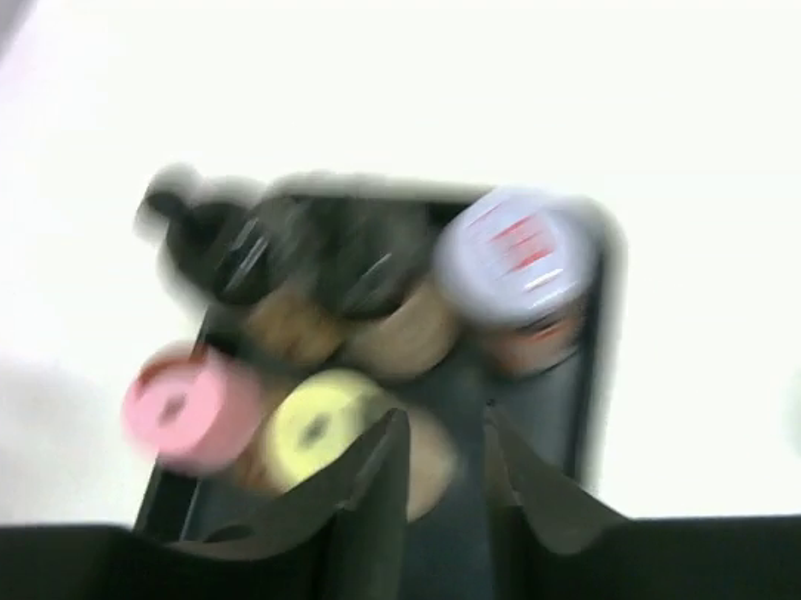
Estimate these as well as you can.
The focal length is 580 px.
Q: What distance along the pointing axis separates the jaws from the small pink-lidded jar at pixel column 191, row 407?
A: 5.6 centimeters
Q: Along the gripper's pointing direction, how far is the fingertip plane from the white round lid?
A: 10.9 centimeters
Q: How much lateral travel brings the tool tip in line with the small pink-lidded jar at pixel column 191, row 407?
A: 11.0 centimeters to the left
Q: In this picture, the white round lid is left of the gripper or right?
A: right
